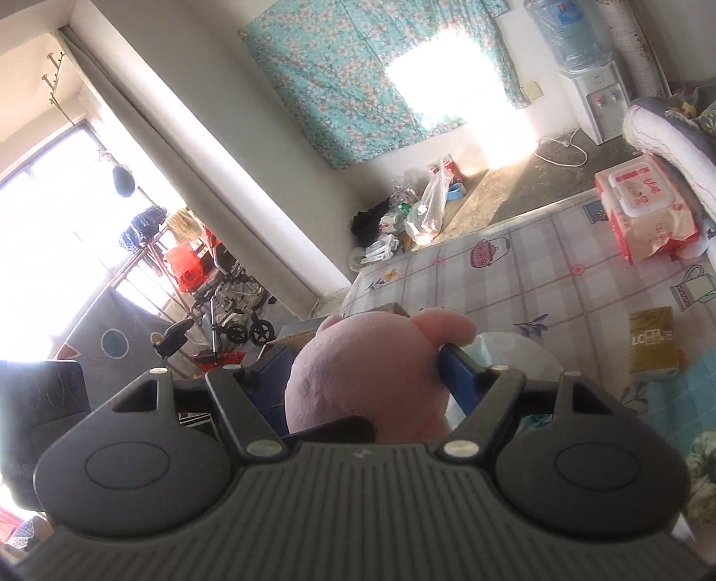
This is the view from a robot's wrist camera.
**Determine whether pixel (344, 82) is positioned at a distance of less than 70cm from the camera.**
no

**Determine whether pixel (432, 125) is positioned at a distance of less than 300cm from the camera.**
yes

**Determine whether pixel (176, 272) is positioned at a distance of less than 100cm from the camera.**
no

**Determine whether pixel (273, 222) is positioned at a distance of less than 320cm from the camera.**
yes

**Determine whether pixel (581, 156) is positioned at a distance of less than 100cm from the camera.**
no

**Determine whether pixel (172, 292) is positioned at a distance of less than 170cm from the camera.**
no

